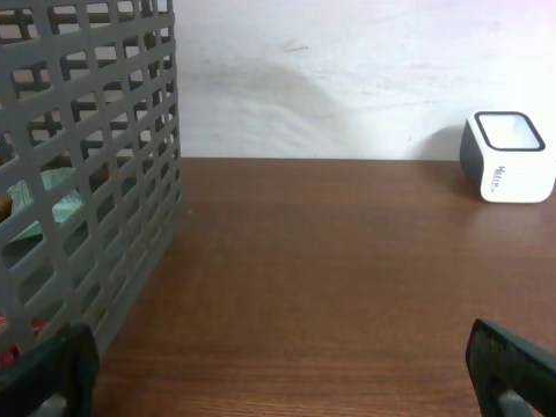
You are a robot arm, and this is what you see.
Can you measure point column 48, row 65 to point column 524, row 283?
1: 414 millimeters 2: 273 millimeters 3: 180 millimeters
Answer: 1: 414 millimeters
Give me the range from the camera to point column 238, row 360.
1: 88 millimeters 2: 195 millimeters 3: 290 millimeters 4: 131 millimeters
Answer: 3: 290 millimeters
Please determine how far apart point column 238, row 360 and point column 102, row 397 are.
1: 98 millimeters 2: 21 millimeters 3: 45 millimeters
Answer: 1: 98 millimeters
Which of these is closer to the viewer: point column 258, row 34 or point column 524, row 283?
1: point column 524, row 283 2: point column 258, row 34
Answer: 1: point column 524, row 283
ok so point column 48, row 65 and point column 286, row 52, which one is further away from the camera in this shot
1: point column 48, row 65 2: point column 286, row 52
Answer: 2: point column 286, row 52
